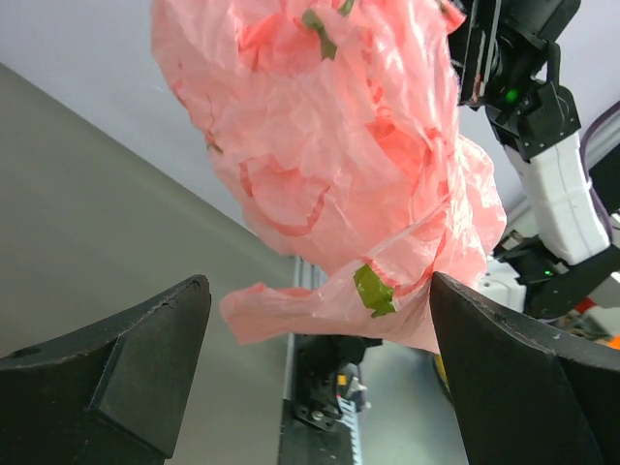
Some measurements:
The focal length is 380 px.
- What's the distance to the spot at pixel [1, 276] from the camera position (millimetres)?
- 362 millimetres
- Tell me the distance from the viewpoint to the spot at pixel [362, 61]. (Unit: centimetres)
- 13.6 centimetres
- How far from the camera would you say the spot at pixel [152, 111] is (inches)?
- 27.5 inches
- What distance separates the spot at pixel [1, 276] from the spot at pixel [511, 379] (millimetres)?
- 446 millimetres
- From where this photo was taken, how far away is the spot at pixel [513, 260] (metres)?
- 0.516 metres
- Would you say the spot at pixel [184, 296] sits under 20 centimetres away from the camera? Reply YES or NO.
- YES
